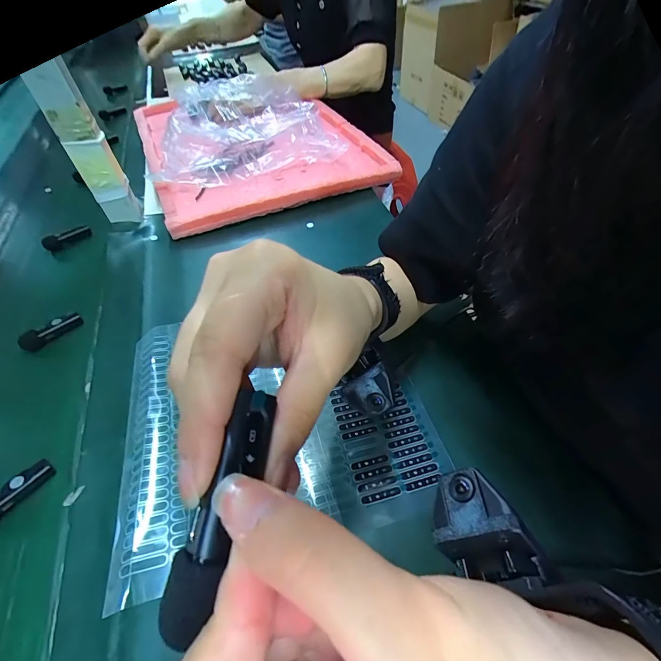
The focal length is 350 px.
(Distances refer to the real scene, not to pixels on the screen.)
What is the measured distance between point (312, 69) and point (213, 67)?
39.0 centimetres

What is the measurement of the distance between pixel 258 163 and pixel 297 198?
104mm

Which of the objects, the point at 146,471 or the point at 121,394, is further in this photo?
the point at 121,394

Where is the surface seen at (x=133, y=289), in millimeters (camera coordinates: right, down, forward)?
(-245, -52, 438)

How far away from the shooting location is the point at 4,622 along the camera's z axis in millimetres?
248

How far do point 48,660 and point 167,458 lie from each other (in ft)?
0.435

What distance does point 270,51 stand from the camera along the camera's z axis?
140.5cm

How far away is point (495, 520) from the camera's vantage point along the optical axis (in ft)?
0.421

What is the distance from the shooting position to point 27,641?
0.236m

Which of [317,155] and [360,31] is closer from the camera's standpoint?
[317,155]

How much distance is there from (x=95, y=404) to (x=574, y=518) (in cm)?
43.0

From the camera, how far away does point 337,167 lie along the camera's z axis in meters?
0.605

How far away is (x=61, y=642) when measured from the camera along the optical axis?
0.757ft

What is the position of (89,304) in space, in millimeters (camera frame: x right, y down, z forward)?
(-421, -46, 615)

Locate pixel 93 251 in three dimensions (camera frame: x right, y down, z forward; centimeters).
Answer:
(-36.7, -12.2, 54.2)

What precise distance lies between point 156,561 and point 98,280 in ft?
1.564

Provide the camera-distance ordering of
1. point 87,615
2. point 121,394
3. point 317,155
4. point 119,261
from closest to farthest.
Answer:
point 87,615 < point 121,394 < point 119,261 < point 317,155

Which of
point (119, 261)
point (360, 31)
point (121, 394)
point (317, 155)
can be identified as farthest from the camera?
point (360, 31)

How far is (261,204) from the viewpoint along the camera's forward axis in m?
0.513

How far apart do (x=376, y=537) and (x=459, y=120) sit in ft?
1.027

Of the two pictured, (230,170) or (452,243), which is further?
(230,170)

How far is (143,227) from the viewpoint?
20.49 inches

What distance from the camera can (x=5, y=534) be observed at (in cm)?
28.2
